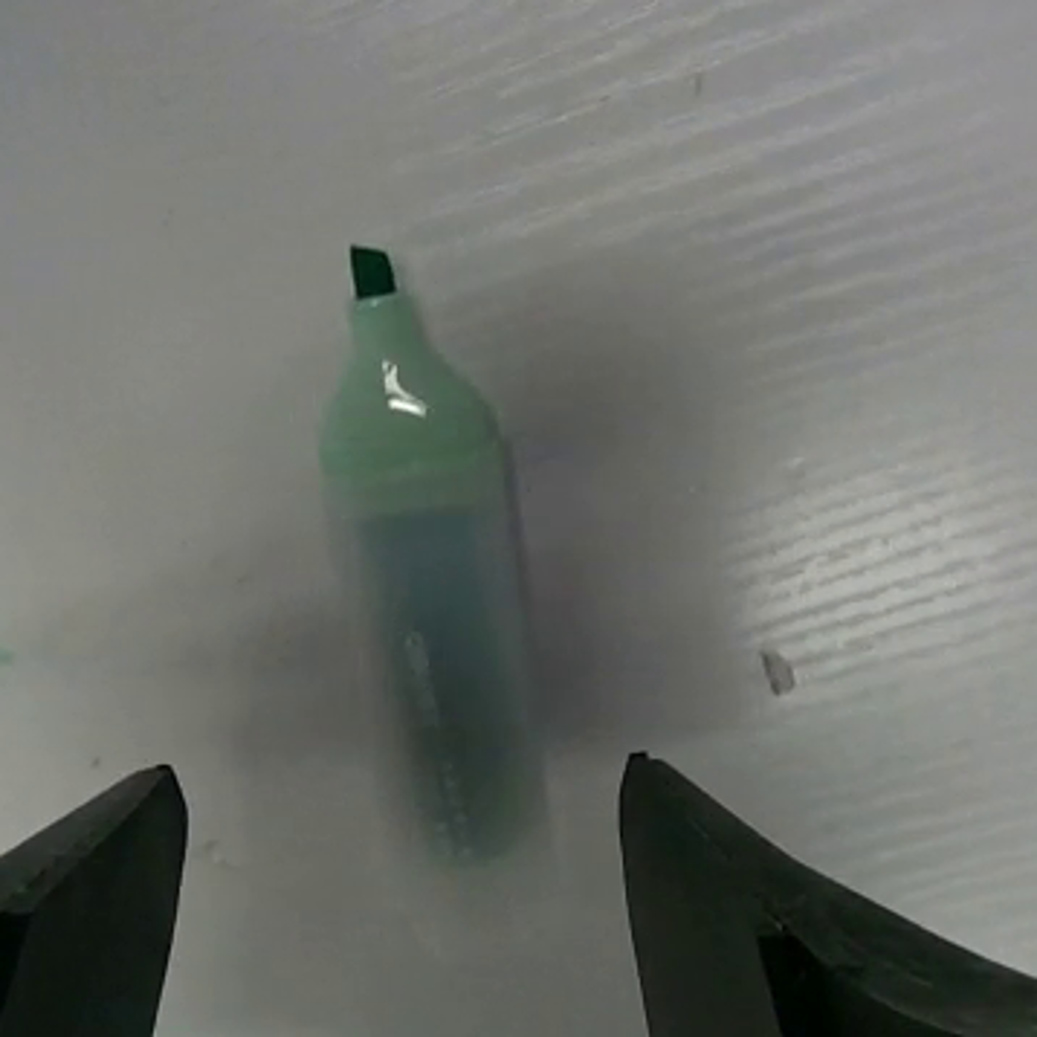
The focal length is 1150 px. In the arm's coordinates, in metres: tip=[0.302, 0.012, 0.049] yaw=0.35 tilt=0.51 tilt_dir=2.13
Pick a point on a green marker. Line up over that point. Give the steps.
Green marker: pixel (435, 632)
Where the gripper would land: (422, 717)
Error right in the picture ≈ 0.002 m
Error up in the picture ≈ 0.013 m
Picture right, in the arm's axes = (cos(yaw), sin(yaw)) = (cos(0.35), sin(0.35)) = (0.939, 0.343)
Picture up, in the arm's axes = (-sin(yaw), cos(yaw)) = (-0.343, 0.939)
Move = error right * picture right + error up * picture up = 0.002 * (0.939, 0.343) + 0.013 * (-0.343, 0.939) = (-0.003, 0.013) m
Goal = tip + move = (0.302, 0.012) + (-0.003, 0.013) = (0.299, 0.025) m
Distance to move = sqrt((-0.003)^2 + 0.013^2) = 0.013 m
Lined up to begin with (within 0.02 m)? 0.013 < 0.02, so yes
